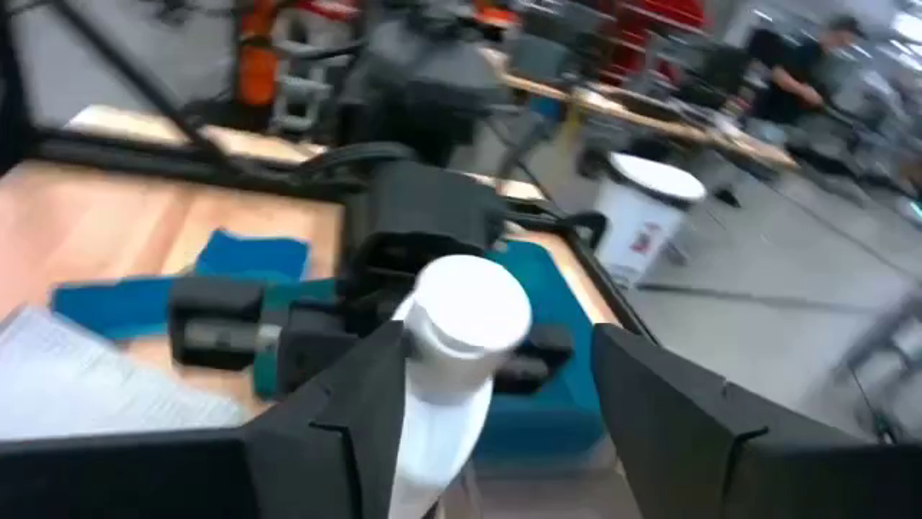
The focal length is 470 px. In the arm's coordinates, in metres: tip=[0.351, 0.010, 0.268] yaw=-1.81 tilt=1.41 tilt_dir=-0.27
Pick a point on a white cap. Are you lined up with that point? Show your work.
White cap: pixel (464, 306)
Spot straight below the gripper: (508, 341)
Error right in the image ≈ -0.013 m
Error up in the image ≈ 0.001 m
Image right, in the arm's axes = (cos(yaw), sin(yaw)) = (cos(-1.81), sin(-1.81)) = (-0.237, -0.972)
Image up, in the arm's axes = (-sin(yaw), cos(yaw)) = (0.972, -0.237)
Move = error right · image right + error up · image up = -0.013 · (-0.237, -0.972) + 0.001 · (0.972, -0.237) = (0.004, 0.012) m
Goal = tip + move = (0.351, 0.010) + (0.004, 0.012) = (0.355, 0.022) m
Length of the move = √(0.004² + 0.012²) = 0.013 m
Lined up (within 0.02 m)? 0.013 < 0.02, so yes
